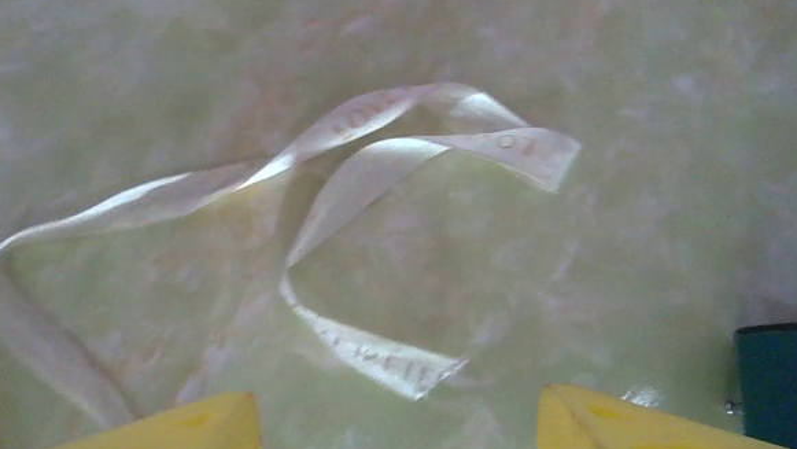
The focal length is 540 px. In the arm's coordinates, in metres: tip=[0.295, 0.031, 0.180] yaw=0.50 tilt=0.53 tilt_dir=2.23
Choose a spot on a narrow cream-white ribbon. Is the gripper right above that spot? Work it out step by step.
Narrow cream-white ribbon: at (495, 135)
Spot straight below the gripper: (428, 309)
Offset right in the picture ≈ 0.036 m
Offset up in the picture ≈ 0.085 m
Picture right, in the arm's axes = (cos(yaw), sin(yaw)) = (cos(0.50), sin(0.50)) = (0.878, 0.479)
Picture up, in the arm's axes = (-sin(yaw), cos(yaw)) = (-0.479, 0.878)
Move = offset right · picture right + offset up · picture up = 0.036 · (0.878, 0.479) + 0.085 · (-0.479, 0.878) = (-0.009, 0.092) m
Target = tip + move = (0.295, 0.031) + (-0.009, 0.092) = (0.286, 0.123) m
Length of the move = √((-0.009)² + 0.092²) = 0.092 m
Lined up (within 0.02 m)? 0.092 ≥ 0.02, so no
